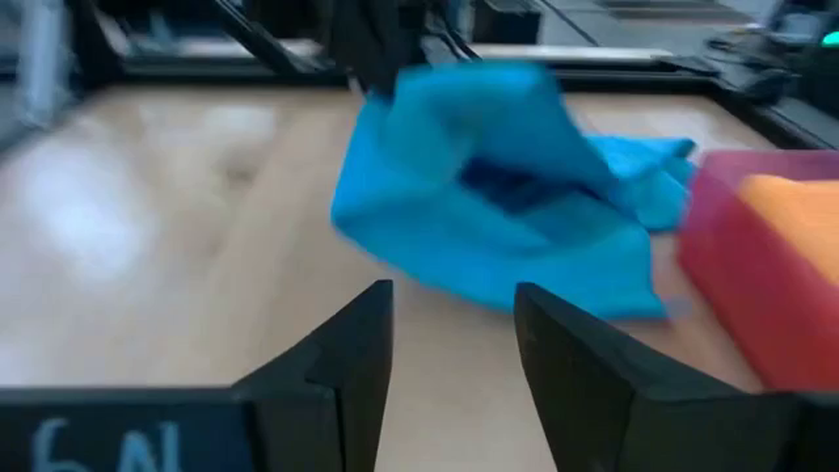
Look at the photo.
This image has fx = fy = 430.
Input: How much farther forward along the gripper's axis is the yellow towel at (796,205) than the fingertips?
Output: 3.9 inches.
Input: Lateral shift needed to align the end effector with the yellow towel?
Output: Right: 6.6 inches.
